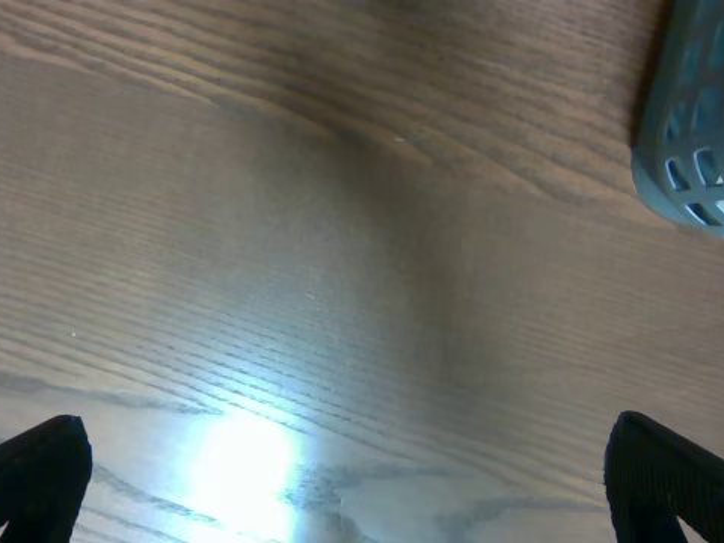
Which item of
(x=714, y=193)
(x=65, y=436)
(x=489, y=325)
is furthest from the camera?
(x=489, y=325)

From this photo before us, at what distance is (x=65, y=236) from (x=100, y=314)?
5.2cm

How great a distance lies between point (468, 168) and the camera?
31.0cm

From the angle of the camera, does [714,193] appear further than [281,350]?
No

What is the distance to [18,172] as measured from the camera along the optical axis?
27.9cm

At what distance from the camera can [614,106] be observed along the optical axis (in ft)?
1.05

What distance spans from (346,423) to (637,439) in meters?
0.24

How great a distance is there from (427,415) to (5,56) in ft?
1.11

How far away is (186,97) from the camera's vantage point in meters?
0.29

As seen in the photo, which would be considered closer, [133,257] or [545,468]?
[133,257]

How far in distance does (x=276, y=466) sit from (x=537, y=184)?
0.786 ft

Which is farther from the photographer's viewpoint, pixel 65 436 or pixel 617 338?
pixel 617 338

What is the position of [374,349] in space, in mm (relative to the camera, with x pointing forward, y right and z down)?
(307, 7, 48)

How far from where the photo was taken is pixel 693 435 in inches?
13.03

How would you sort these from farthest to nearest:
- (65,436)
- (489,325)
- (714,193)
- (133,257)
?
(489,325)
(133,257)
(714,193)
(65,436)

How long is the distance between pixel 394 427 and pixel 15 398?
0.773ft

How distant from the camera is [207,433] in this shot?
0.30m

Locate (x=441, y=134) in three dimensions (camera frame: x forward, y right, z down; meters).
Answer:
(0.307, 0.048, -0.084)

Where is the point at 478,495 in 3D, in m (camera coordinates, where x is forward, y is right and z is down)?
(0.317, 0.073, 0.142)

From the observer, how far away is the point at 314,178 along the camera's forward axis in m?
0.30

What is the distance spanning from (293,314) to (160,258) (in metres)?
0.09

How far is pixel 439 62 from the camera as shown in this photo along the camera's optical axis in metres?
0.31

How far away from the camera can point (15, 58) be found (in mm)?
277
